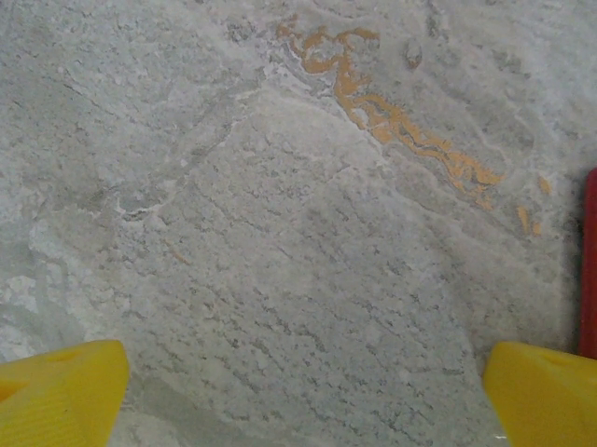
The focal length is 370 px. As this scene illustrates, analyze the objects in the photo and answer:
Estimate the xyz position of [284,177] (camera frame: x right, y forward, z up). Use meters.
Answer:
(-0.005, 0.100, 0.013)

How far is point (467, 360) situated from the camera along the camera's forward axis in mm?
93

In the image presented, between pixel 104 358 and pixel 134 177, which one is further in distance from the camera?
pixel 134 177

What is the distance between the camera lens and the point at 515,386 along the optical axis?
8.2cm

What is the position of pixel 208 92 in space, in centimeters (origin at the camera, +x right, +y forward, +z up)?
(-2.7, 10.3, 3.7)

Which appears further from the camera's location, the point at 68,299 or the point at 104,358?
the point at 68,299

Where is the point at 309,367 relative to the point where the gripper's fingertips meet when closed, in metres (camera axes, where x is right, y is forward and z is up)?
(0.000, 0.005, -0.004)

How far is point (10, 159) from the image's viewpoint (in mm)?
110

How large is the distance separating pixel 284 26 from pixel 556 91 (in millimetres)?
73

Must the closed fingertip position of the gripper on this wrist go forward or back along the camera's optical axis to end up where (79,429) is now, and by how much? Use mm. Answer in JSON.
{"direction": "back", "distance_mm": 17}

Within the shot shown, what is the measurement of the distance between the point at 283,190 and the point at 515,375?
71mm

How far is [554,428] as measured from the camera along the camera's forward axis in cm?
7.0

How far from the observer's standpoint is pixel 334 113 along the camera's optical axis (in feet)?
0.32

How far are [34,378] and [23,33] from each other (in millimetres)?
102

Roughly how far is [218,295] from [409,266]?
0.05 metres

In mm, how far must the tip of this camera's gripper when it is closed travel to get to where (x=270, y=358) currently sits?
12

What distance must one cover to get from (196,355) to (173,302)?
0.053ft

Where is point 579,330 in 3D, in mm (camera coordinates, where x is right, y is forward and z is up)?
(69, 90, -26)

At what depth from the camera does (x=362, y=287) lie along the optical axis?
97 mm

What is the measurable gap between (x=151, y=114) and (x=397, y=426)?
0.11m

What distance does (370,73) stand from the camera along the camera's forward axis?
9.7 centimetres

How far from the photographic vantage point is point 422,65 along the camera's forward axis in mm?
95

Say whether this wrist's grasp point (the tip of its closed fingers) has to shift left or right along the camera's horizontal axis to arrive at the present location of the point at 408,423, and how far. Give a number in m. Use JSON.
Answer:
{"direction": "right", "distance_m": 0.026}

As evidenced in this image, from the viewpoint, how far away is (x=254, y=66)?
0.10 meters
